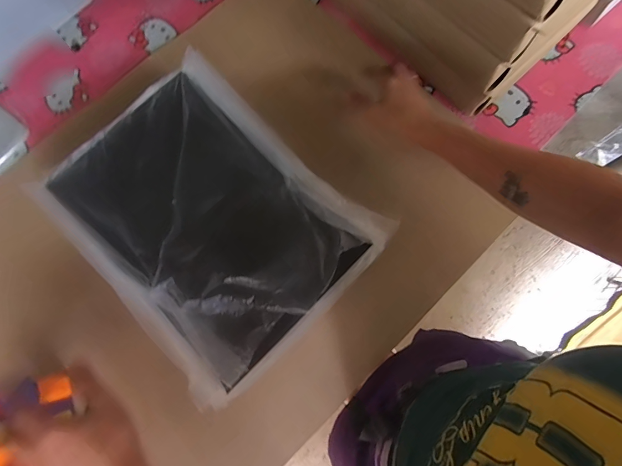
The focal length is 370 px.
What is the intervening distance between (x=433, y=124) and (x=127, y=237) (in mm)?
422

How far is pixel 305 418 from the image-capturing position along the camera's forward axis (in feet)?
1.592

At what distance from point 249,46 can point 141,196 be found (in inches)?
12.20

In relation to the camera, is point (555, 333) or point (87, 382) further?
point (555, 333)

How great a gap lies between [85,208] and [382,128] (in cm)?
41.2

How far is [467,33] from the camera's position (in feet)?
1.601

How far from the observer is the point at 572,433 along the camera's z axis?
8.33 inches

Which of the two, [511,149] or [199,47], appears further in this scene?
[199,47]

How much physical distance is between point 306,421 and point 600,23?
79.6 centimetres

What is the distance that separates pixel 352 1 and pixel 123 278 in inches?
21.78

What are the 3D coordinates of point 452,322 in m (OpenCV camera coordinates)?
(0.527, 0.333, 1.364)

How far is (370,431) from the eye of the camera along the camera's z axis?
18.46 inches

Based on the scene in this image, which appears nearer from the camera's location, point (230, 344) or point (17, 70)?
point (230, 344)

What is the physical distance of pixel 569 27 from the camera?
596 millimetres

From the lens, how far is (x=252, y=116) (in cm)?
51.1

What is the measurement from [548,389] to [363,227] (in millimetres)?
266

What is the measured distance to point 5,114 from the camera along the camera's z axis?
63.6 cm

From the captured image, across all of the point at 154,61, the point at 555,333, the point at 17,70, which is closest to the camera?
the point at 154,61

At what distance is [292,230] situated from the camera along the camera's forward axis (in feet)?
1.530

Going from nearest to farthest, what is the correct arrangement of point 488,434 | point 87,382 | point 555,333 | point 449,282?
point 488,434, point 87,382, point 449,282, point 555,333

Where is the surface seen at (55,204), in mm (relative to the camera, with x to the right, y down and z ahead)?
(-346, -39, 497)

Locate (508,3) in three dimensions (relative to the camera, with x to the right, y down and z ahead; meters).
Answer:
(0.226, -0.263, 0.419)

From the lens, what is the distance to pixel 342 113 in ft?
1.647
